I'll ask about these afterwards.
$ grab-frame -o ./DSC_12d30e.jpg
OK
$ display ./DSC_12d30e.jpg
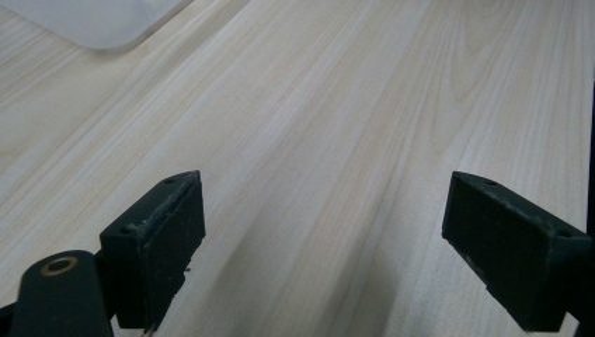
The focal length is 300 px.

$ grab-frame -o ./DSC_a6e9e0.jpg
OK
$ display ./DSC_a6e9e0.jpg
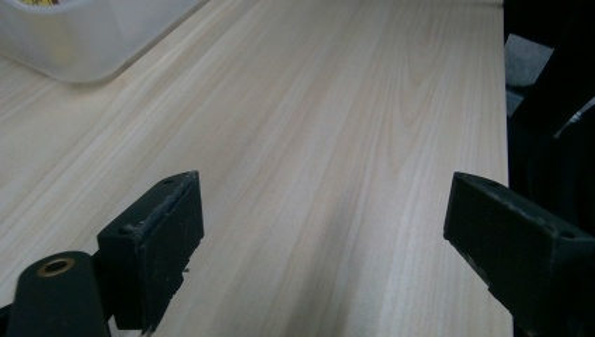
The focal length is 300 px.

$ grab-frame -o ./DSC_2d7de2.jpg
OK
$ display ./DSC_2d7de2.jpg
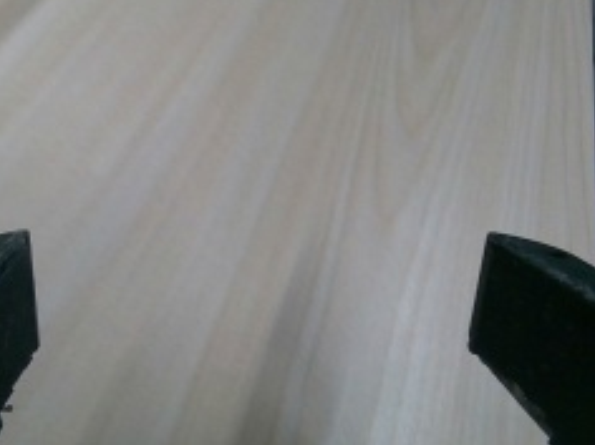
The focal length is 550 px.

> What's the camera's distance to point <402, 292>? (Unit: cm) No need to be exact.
about 16 centimeters
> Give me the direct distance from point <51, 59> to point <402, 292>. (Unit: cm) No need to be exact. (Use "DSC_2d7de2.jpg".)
about 13 centimeters
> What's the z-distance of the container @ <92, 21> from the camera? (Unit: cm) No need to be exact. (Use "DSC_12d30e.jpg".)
about 17 centimeters
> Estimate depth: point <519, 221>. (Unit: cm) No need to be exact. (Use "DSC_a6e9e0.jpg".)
about 7 centimeters
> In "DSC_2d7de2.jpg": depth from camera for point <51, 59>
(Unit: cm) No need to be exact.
about 17 centimeters
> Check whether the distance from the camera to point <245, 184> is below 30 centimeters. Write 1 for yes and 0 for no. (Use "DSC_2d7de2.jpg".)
1
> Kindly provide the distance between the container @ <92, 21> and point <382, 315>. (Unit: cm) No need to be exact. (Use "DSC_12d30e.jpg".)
about 21 centimeters
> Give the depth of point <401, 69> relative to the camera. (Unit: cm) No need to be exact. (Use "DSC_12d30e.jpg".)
about 17 centimeters
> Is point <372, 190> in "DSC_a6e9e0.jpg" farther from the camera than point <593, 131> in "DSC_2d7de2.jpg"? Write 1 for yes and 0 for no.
0
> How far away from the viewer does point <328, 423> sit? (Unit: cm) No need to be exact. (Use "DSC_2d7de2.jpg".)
about 14 centimeters
